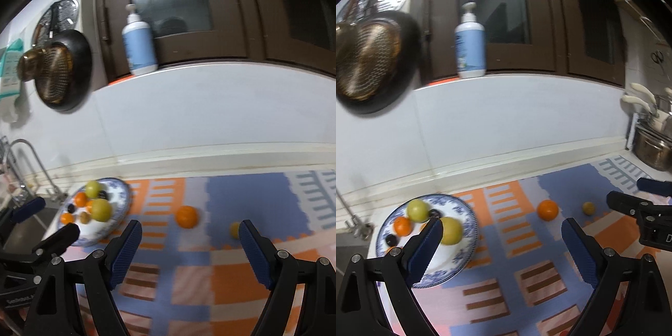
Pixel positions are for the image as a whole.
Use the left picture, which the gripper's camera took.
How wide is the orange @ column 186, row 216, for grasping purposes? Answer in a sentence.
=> The orange @ column 186, row 216 is roughly 4.1 cm across.
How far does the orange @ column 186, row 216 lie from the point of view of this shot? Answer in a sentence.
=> The orange @ column 186, row 216 is at a depth of 25.3 cm.
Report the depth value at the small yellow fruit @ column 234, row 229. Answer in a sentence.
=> Judging by eye, the small yellow fruit @ column 234, row 229 is 23.2 cm from the camera.
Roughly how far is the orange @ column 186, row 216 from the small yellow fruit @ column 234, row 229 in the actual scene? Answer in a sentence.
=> The vector from the orange @ column 186, row 216 to the small yellow fruit @ column 234, row 229 has a length of 7.9 cm.
